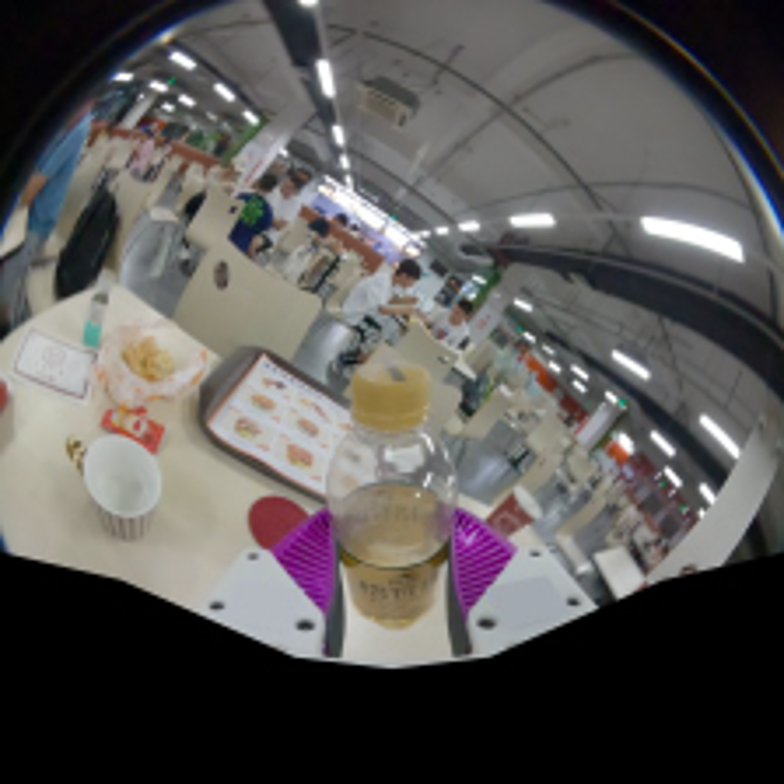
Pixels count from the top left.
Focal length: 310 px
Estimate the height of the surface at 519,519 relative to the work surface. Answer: 8.2 centimetres.
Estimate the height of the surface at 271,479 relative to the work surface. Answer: 0.0 centimetres.
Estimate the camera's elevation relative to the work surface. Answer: 29.9 centimetres.
